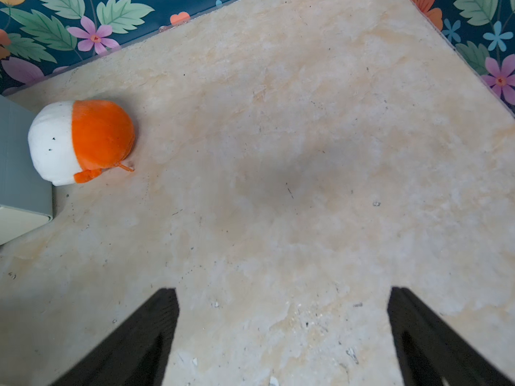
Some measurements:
Input: The orange-and-white plush at pixel (82, 140) sits on which side of the fingers, left or right?
Output: left
Input: How far forward of the tool tip is the orange-and-white plush at pixel (82, 140), along the tool axis? Give it in inches.
Output: 6.8
